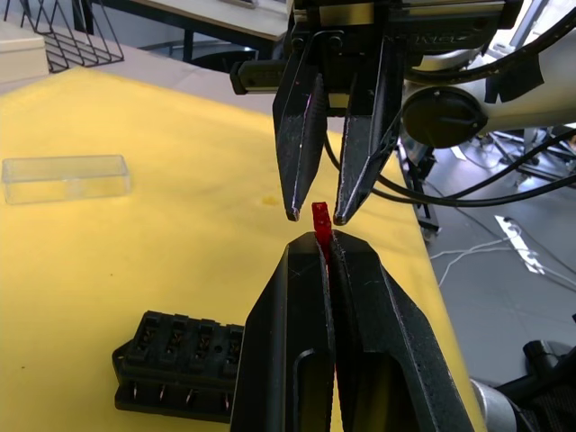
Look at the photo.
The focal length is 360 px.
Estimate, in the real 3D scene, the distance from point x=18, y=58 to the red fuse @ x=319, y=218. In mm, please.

About 586 mm.

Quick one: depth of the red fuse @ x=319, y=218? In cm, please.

It's 9.4 cm away.

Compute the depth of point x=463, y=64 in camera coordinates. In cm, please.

The camera is 22.4 cm from point x=463, y=64.

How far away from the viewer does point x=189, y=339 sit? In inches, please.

Point x=189, y=339 sits about 7.4 in away.

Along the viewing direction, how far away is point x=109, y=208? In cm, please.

Depth: 30.1 cm.

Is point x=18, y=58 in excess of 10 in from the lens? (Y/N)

Y

